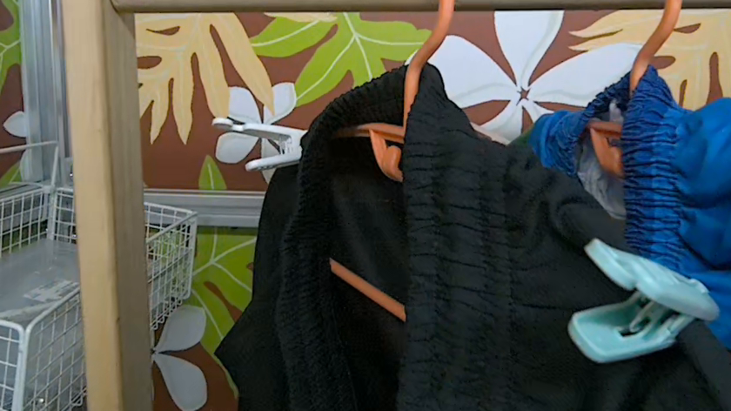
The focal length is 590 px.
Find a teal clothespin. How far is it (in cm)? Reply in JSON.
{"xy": [626, 329], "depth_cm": 18.2}
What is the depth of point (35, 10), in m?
0.576
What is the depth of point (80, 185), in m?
0.264
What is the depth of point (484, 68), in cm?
56.9
